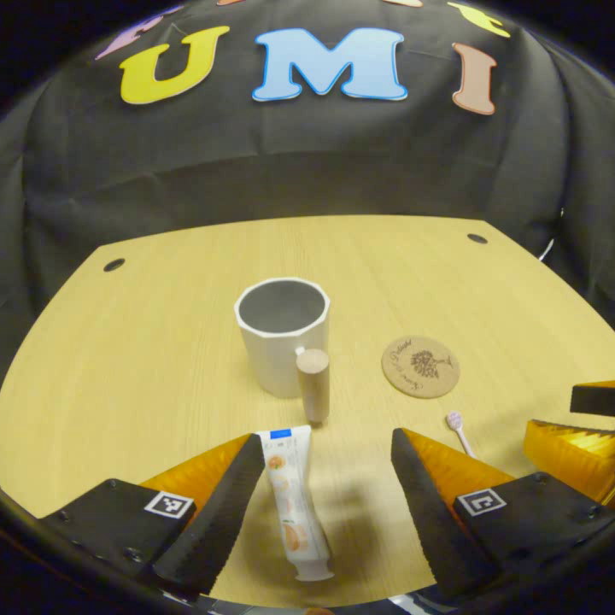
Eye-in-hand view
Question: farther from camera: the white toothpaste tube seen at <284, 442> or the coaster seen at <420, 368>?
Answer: the coaster

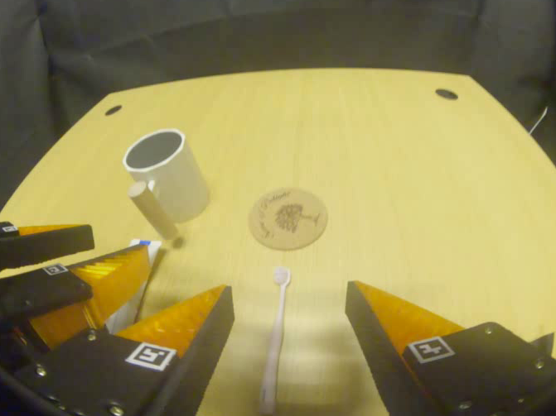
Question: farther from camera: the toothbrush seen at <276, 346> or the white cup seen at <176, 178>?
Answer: the white cup

